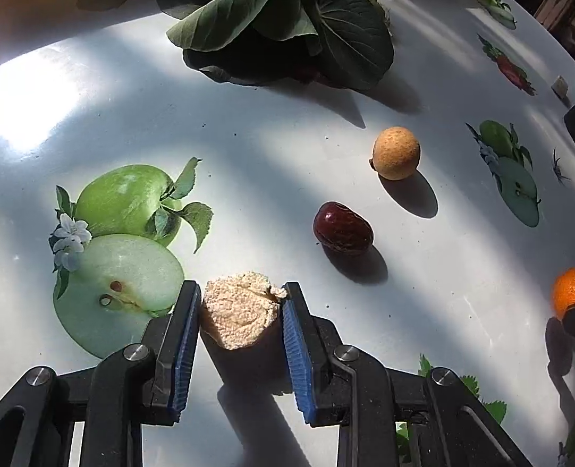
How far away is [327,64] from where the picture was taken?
0.198 metres

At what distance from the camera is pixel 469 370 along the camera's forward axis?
0.146 meters

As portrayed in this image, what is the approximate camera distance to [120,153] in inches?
5.77

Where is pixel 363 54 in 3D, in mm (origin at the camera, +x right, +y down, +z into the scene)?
(53, -114, 186)

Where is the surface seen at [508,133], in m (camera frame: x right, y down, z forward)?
(0.195, -0.081, 0.226)

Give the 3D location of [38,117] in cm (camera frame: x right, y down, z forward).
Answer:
(-14.5, -6.8, 14.3)

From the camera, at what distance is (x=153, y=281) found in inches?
5.12

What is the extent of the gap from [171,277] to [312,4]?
0.213 metres

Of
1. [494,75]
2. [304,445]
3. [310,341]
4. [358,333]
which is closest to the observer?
[310,341]

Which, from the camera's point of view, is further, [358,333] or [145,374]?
[358,333]

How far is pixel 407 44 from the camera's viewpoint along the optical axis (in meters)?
0.234

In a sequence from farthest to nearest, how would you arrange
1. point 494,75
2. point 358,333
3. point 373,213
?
point 494,75 → point 373,213 → point 358,333

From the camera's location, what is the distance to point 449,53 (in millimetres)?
249

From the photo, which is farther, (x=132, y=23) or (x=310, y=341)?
(x=132, y=23)

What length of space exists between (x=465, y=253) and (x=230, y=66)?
17.6cm

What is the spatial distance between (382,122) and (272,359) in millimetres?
148

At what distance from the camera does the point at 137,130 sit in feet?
0.502

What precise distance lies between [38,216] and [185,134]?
0.087 m

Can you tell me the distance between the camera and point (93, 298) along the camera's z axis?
12.1cm

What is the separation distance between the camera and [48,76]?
0.155 meters

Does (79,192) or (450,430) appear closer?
(450,430)

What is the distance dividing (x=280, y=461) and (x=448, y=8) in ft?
1.523

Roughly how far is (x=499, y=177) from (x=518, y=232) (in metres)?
0.042
